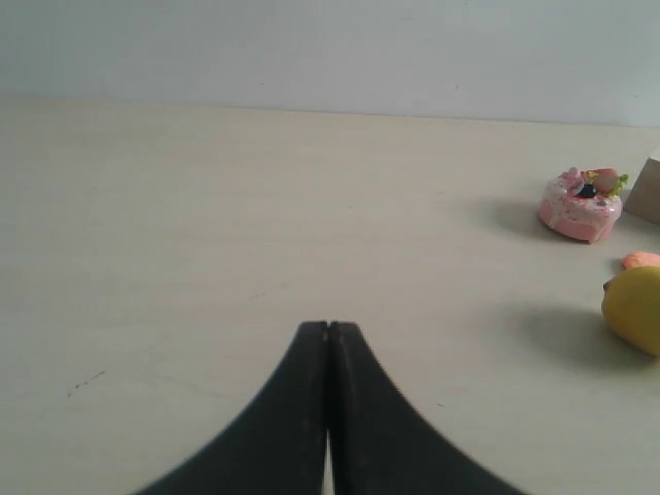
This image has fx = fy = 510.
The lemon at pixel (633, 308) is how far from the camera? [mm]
313 millimeters.
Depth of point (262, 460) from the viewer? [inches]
2.5 inches.
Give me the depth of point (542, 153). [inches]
22.8 inches.
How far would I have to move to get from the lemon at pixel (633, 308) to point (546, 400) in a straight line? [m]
0.081 meters.
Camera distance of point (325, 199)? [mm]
459 millimeters.
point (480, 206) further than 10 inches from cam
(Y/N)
Y.
